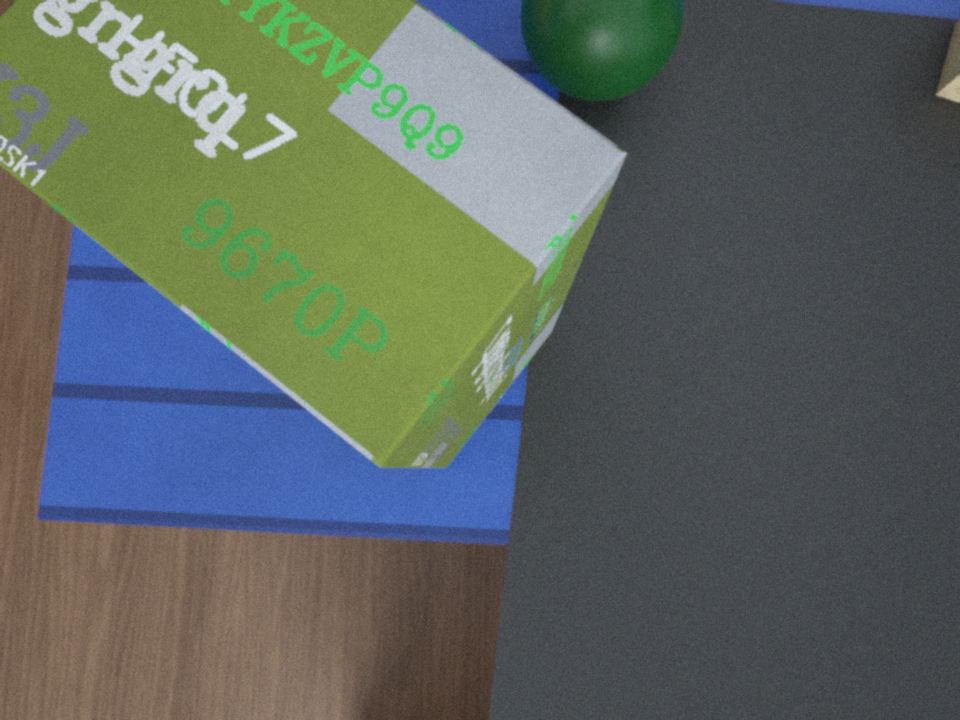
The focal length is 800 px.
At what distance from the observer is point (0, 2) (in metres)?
1.247

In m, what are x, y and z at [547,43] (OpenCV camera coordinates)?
(0.023, -0.106, 0.267)

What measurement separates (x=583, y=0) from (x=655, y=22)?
2.5cm

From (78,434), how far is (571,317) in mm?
187

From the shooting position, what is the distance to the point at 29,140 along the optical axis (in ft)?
0.416

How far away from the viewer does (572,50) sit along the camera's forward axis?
0.862 feet

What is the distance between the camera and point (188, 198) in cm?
12.5

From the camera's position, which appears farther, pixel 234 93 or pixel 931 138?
pixel 931 138

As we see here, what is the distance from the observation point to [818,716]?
10.81 inches

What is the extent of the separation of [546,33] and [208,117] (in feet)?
0.552

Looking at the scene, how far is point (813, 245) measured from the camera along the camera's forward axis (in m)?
0.297

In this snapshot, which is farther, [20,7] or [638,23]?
[638,23]

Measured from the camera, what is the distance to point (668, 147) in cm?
30.3

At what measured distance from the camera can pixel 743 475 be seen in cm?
28.6

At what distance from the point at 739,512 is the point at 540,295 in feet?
0.537

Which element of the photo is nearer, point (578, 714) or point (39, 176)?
point (39, 176)

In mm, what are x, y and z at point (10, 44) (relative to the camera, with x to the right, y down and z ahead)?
(-76, -51, 129)
